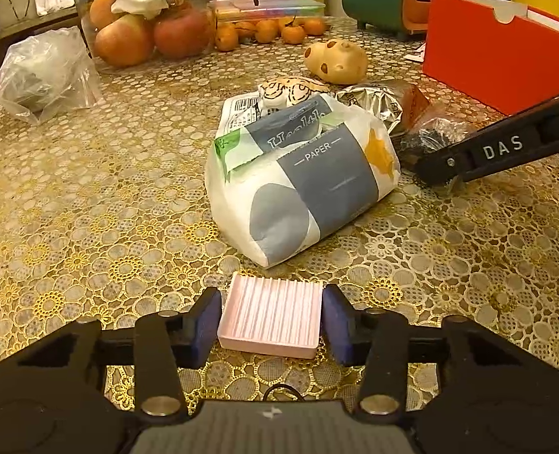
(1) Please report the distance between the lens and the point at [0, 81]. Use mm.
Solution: Approx. 291 mm.
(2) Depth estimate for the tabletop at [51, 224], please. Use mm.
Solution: Approx. 218 mm.
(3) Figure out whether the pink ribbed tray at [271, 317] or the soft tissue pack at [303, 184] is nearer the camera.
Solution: The pink ribbed tray.
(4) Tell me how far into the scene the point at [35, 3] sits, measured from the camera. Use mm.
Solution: Approx. 1248 mm.
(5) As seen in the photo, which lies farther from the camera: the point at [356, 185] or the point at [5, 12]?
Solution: The point at [5, 12].
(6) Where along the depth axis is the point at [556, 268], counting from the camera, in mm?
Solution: Approx. 182 mm.
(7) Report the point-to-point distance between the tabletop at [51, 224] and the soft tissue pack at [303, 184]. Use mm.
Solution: Approx. 169 mm.
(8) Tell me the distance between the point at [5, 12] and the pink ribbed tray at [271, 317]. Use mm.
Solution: Approx. 1959 mm.
